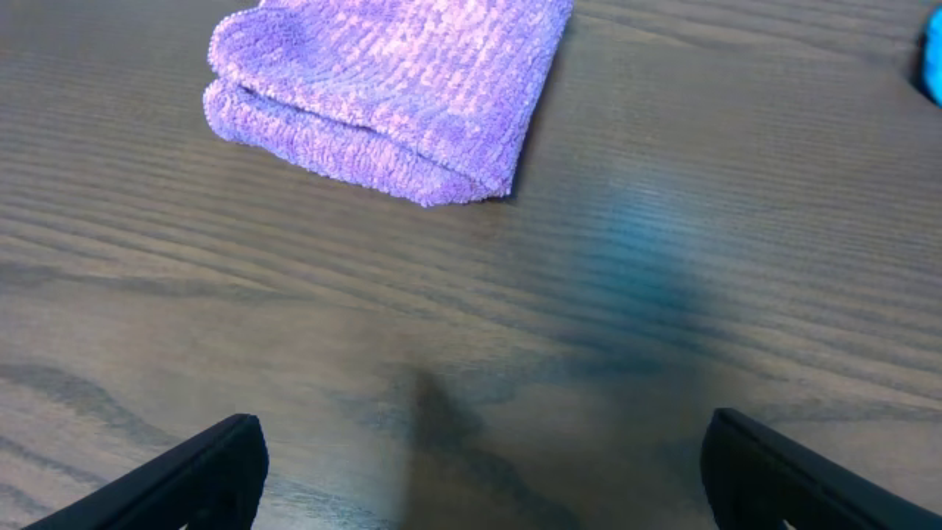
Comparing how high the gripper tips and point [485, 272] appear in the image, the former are lower.
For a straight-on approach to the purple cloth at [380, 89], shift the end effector 4 cm to the left and 5 cm up.
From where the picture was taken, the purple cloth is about 21 cm away.
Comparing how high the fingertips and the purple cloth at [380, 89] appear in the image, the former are lower.
